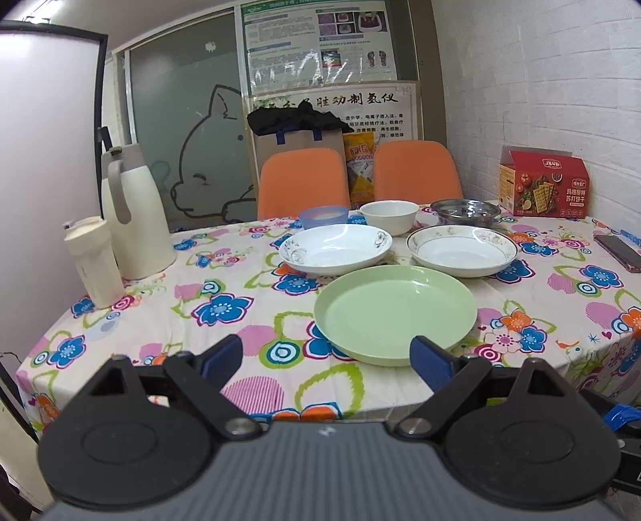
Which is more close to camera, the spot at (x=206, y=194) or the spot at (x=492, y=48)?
spot at (x=492, y=48)
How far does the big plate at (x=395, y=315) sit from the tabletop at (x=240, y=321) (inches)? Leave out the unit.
7.3
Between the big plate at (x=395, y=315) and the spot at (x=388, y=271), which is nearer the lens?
big plate at (x=395, y=315)
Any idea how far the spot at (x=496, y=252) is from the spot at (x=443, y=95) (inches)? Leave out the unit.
54.0
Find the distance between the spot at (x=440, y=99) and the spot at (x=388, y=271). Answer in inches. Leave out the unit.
57.4
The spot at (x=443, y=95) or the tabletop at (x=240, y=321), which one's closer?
tabletop at (x=240, y=321)
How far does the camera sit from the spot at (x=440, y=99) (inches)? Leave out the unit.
54.7
